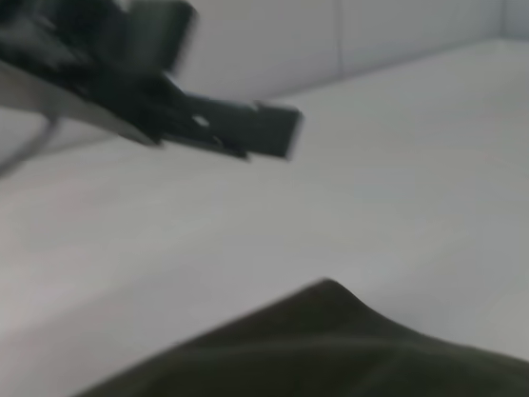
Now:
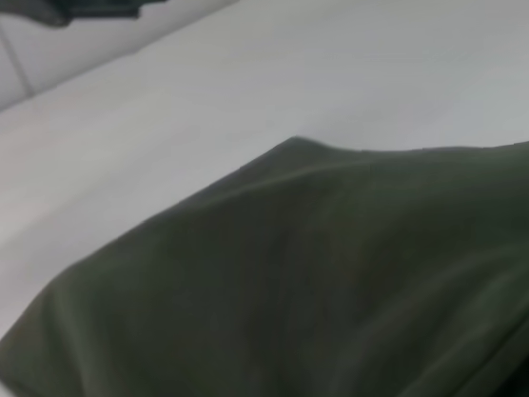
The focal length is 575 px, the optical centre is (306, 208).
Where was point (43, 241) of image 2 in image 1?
[96, 344]
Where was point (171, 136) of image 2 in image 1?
[268, 236]
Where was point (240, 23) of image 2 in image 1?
[367, 104]
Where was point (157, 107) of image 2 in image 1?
[261, 188]
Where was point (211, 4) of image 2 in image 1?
[342, 74]
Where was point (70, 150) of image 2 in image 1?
[160, 218]
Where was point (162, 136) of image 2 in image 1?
[258, 232]
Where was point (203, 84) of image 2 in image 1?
[315, 173]
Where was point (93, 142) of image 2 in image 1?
[185, 214]
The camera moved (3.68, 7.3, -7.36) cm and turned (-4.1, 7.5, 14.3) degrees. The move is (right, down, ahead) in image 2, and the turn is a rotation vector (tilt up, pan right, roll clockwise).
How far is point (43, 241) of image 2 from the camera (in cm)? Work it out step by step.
Same point in image 1: (96, 344)
Lens distortion: small
Corrected for the turn = (96, 344) rotated by (4.1, -7.5, -14.3) degrees = (49, 366)
Parallax in y = 366 - 241 = 125 px
Pixels from centre = 366 - 208 = 158 px
Depth = (focal length * move down - pixels from centre * move ahead) / parallax = (575 * 7.3 - 158 * (-7.36)) / 125 = (4197.5 - (-1162.88)) / 125 = 5360.38 / 125 = 42.9 cm
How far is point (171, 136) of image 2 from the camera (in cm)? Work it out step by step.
Same point in image 1: (268, 236)
Lens distortion: small
Corrected for the turn = (268, 236) rotated by (4.1, -7.5, -14.3) degrees = (195, 213)
Parallax in y = 213 - 136 = 77 px
Pixels from centre = 213 - 208 = 5 px
Depth = (focal length * move down - pixels from centre * move ahead) / parallax = (575 * 7.3 - 5 * (-7.36)) / 77 = (4197.5 - (-36.8)) / 77 = 4234.3 / 77 = 55.0 cm
